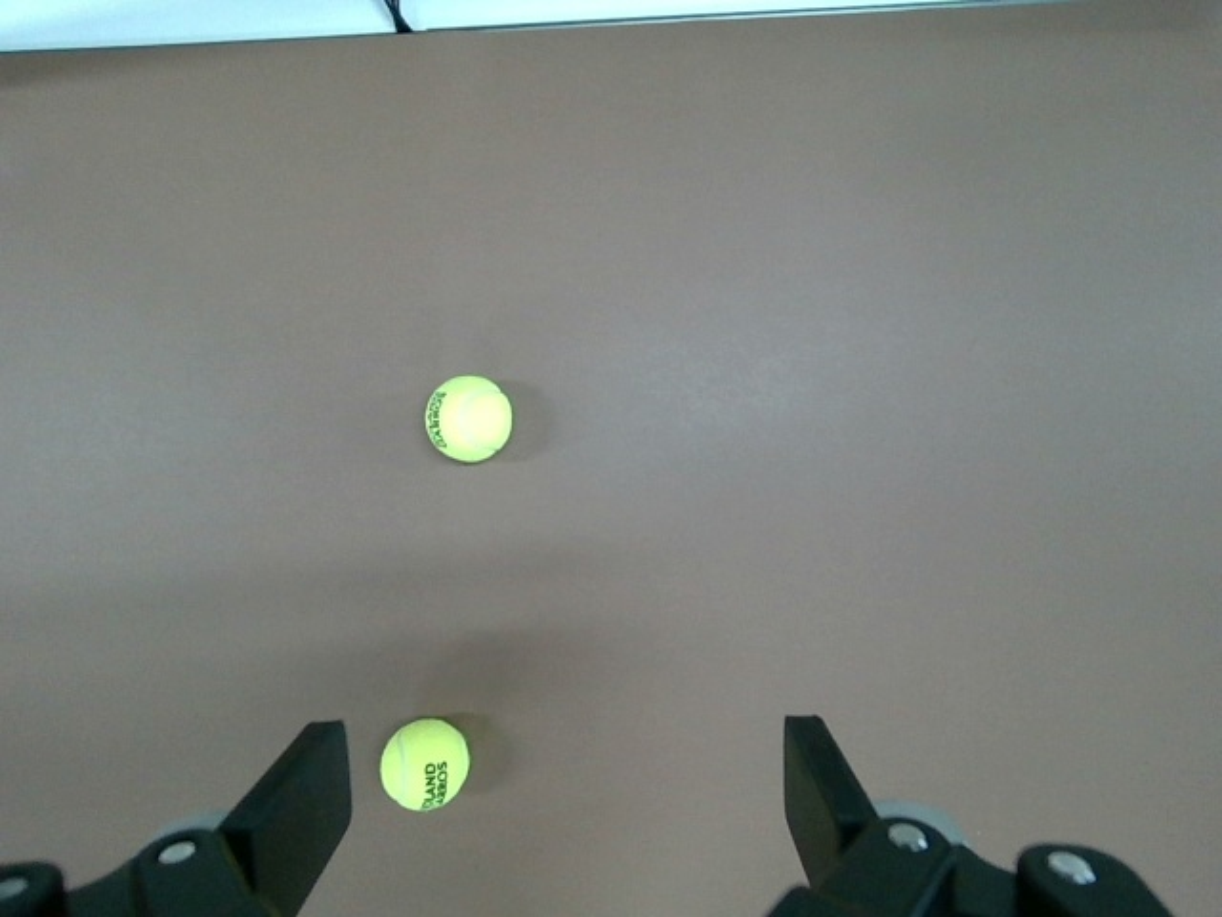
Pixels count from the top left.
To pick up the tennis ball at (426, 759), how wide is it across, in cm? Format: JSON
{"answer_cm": 6.6}
